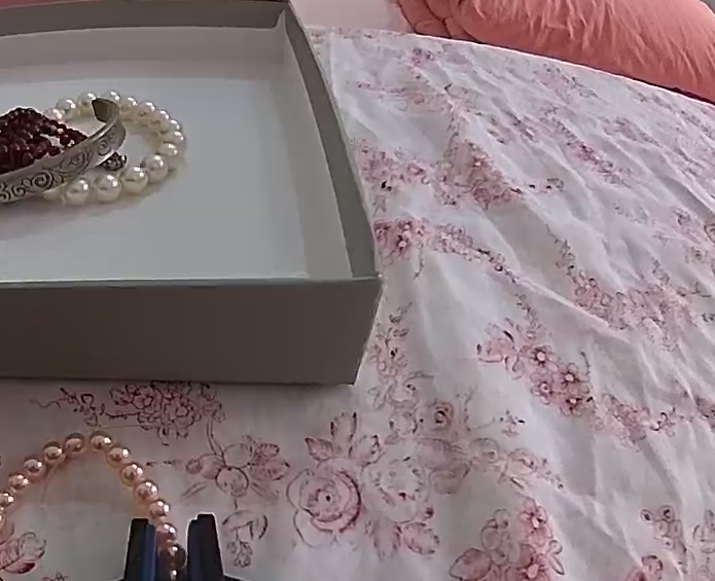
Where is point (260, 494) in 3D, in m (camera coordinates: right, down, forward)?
(-0.020, 0.044, 0.130)

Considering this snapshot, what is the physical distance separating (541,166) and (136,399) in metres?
0.199

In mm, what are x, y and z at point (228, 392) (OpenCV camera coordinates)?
(-31, 24, 149)

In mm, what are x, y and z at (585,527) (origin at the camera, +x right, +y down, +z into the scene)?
(58, 53, 140)

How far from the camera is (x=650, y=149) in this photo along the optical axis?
1.026ft

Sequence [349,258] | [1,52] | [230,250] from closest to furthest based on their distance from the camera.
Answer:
1. [349,258]
2. [230,250]
3. [1,52]

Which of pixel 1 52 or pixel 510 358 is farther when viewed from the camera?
pixel 1 52

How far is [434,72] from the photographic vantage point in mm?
326

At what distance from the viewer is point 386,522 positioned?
0.131 metres

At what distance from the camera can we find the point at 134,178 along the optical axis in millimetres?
194

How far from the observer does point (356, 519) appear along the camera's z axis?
13.1 centimetres

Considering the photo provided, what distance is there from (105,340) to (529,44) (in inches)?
40.48

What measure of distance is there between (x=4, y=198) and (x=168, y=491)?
11.5 cm

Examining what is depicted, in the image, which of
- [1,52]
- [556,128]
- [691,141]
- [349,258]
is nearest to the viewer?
[349,258]

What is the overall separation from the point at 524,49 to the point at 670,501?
3.257ft

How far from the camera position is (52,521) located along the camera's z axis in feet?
0.376

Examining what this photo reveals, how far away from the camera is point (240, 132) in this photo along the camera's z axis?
0.238 meters

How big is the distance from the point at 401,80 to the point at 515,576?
243 millimetres

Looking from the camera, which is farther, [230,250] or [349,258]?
[230,250]

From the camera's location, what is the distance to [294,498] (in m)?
0.131

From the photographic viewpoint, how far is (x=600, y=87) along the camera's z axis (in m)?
0.371

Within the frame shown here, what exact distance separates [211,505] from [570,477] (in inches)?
3.48
